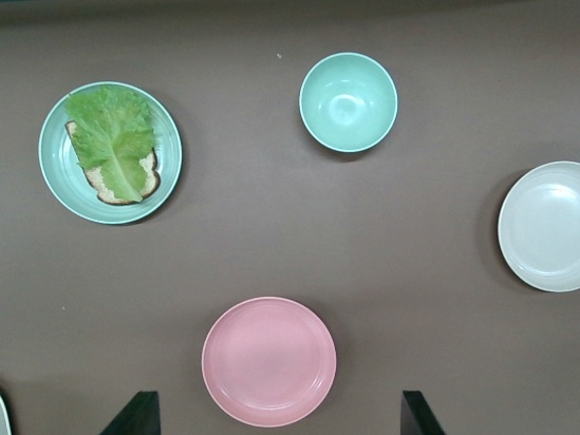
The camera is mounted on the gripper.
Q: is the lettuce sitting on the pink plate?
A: no, it's on bread on a mint green plate
Q: Does the item at <270, 360> have a width larger than 0.08 meters? Reply YES or NO.
A: YES
Q: What's the depth to the item at <270, 360>?
A: 0.625 meters
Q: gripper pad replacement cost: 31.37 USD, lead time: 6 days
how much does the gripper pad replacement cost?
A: 31.37 USD
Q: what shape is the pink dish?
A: round
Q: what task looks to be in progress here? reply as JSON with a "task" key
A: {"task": "making a sandwich"}
